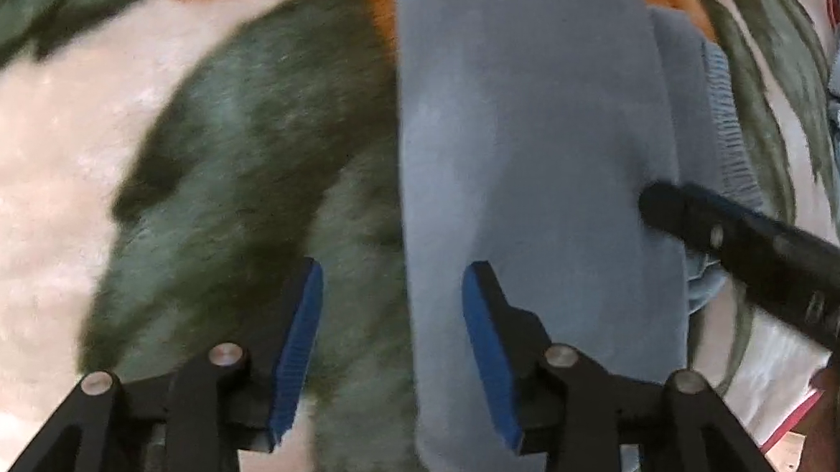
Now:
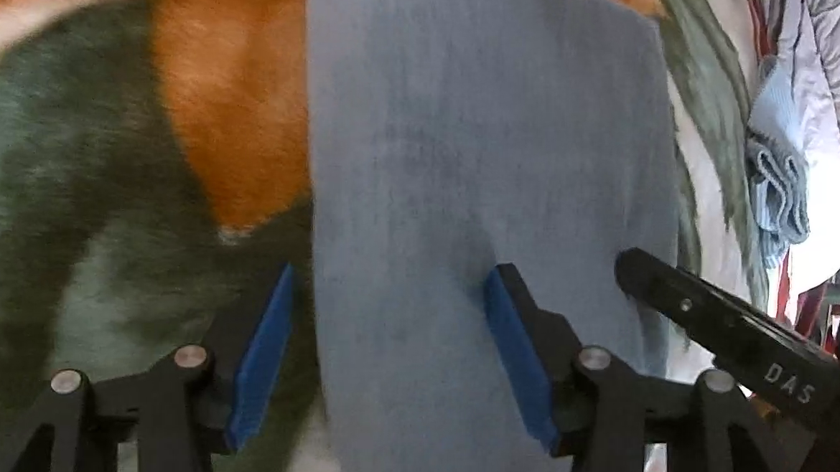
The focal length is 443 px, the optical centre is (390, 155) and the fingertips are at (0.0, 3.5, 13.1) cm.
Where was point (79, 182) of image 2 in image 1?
[330, 125]
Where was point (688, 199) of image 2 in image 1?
[781, 149]
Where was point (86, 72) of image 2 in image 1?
[326, 40]
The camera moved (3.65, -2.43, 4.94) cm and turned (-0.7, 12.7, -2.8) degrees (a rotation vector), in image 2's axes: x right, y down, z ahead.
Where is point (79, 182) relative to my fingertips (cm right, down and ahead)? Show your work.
In image 1: (330, 125)
Lens distortion: too large to triangulate
Depth ≈ 11.3 cm
Right of the camera ≈ -9.7 cm
Down from the camera ≈ 0.8 cm
Offset = (right, down, depth) − fingertips = (-9.7, 0.8, 11.3) − (0.0, 3.5, 13.1) = (-9.7, -2.7, -1.8) cm
Is that point where the fingertips would close? no
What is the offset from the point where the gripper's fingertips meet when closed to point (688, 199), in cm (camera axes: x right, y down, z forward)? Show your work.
In image 1: (781, 149)
Lens distortion: too large to triangulate
Depth ≈ 23.9 cm
Right of the camera ≈ 19.4 cm
Down from the camera ≈ 2.8 cm
Offset = (right, down, depth) − fingertips = (19.4, 2.8, 23.9) − (0.0, 3.5, 13.1) = (19.4, -0.7, 10.8) cm
Is that point where the fingertips would close? no
